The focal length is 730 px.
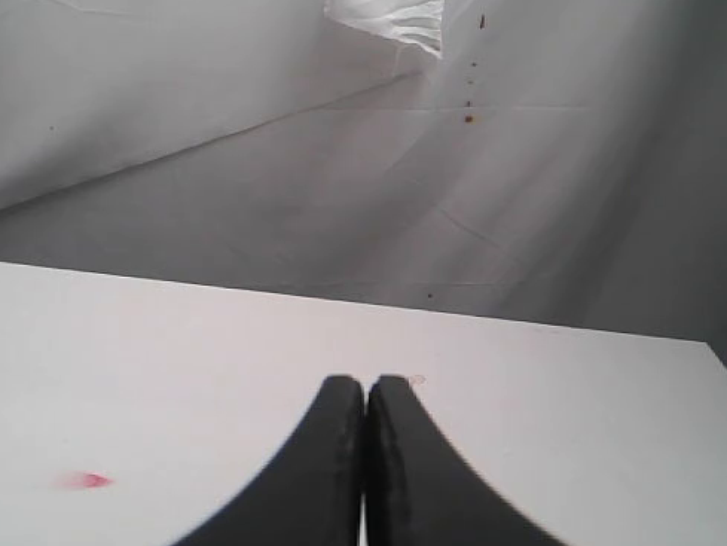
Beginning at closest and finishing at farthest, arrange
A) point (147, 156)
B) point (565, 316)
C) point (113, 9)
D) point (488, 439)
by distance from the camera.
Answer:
point (488, 439), point (113, 9), point (147, 156), point (565, 316)

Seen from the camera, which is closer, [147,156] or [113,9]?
[113,9]

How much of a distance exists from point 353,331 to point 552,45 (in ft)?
1.423

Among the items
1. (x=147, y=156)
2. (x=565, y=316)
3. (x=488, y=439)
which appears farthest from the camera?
(x=565, y=316)

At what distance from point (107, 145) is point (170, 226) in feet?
0.413

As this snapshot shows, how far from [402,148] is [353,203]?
94mm

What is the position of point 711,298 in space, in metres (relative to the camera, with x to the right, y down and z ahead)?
(0.450, 0.032, 0.962)

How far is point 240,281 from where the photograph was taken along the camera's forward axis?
0.980m

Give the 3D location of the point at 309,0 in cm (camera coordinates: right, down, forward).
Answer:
(-6.1, -30.9, 82.8)

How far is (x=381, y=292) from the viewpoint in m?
0.982

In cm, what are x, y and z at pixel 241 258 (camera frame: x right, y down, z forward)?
(-16.1, -2.0, 96.5)

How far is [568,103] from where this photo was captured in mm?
869

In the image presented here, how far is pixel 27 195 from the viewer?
91.8 centimetres

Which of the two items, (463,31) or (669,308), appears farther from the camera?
(669,308)

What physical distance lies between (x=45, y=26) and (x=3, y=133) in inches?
5.60

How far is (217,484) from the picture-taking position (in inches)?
17.56

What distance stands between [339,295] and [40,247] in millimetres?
395

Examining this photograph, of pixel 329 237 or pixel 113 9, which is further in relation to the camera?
pixel 329 237

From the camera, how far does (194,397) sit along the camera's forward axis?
52.5 cm

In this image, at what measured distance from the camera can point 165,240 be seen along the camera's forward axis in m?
0.954

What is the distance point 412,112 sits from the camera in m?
0.879

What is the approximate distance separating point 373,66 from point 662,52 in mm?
329

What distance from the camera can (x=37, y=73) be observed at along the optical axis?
2.813ft
